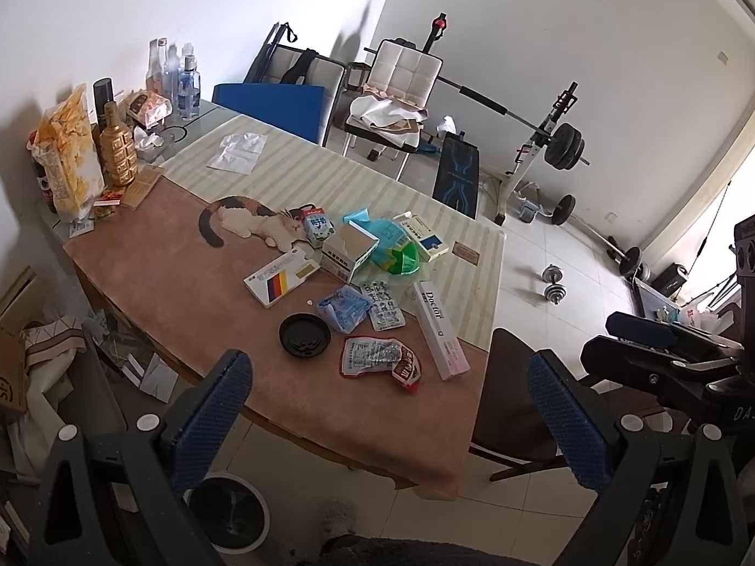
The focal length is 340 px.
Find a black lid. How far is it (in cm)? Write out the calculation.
Location: (304, 335)
Edge pixels: (278, 336), (331, 336)
Apparent span = 331 - 278 = 53 px
Physical span ≈ 9.5 cm
Distance from the camera = focal length * physical span / apparent span = 340 * 9.5 / 53 = 60.9 cm
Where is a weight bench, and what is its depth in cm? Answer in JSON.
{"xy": [457, 173], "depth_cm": 201.7}
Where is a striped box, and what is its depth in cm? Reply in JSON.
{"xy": [280, 278], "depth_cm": 63.5}
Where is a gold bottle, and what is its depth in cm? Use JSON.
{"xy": [117, 152], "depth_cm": 55.9}
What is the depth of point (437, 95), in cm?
215.8
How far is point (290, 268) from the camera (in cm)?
65.7
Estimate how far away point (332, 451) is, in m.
0.50
